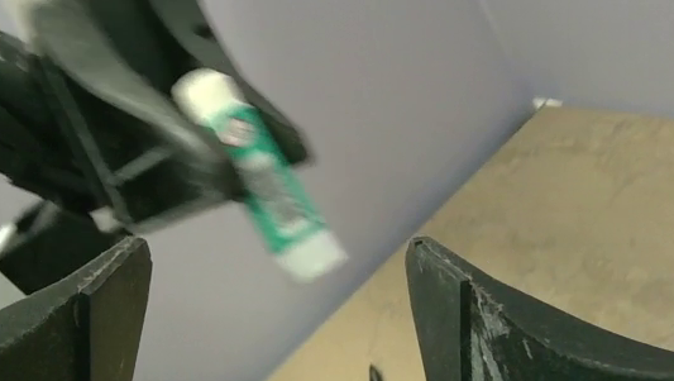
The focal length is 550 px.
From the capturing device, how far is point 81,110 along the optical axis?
0.686 feet

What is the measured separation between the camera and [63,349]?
88 mm

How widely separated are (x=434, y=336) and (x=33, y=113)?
0.799 ft

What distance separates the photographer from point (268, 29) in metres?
0.72

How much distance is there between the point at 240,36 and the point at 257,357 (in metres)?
0.47

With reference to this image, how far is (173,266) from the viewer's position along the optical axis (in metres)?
0.74

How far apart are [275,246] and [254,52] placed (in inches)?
23.21

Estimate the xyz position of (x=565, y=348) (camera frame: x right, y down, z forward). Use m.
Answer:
(0.030, 0.021, 0.075)

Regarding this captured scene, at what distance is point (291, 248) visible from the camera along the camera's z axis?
170 mm

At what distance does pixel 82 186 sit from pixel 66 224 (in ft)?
0.08

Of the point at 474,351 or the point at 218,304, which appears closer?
the point at 474,351

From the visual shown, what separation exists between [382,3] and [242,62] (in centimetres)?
22.2

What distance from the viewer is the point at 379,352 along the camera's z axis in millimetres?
713

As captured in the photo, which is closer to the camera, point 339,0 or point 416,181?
point 339,0

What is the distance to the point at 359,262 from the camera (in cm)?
86.9

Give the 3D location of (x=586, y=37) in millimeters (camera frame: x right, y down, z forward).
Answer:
(326, -201, 752)

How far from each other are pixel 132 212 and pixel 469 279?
5.73 inches

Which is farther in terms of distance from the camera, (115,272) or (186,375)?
(186,375)

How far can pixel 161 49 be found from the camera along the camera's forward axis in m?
0.23

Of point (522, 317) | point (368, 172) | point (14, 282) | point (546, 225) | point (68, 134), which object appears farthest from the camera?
point (368, 172)

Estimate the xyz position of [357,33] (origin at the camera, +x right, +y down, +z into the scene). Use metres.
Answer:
(0.027, -0.220, 0.777)

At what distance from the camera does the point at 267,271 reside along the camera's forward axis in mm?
806

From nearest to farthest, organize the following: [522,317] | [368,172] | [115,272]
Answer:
[522,317] → [115,272] → [368,172]
